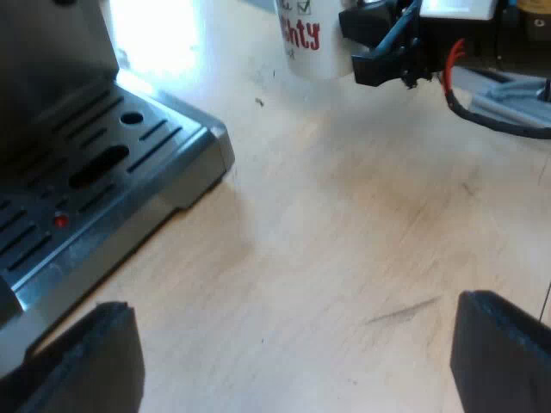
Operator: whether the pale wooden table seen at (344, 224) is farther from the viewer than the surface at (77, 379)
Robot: Yes.
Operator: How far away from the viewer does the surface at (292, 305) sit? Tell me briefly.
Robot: Depth: 40.0 centimeters.
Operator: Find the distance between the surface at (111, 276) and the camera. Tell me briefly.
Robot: 40.2 centimeters, roughly.
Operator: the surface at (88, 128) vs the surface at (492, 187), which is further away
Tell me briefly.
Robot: Probably the surface at (492, 187).
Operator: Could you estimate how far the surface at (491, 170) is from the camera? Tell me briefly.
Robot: 51.3 centimeters from the camera.
